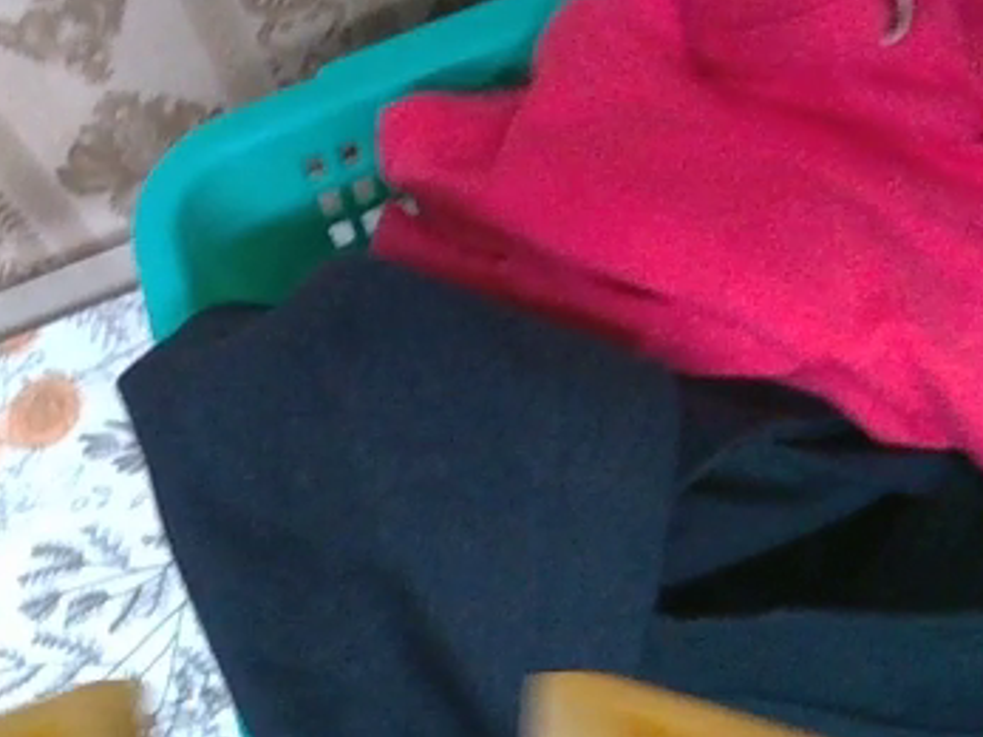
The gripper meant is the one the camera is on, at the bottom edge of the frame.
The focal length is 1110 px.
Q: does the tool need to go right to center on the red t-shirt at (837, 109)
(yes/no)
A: yes
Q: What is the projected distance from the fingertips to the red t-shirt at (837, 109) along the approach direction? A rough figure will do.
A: about 7 in
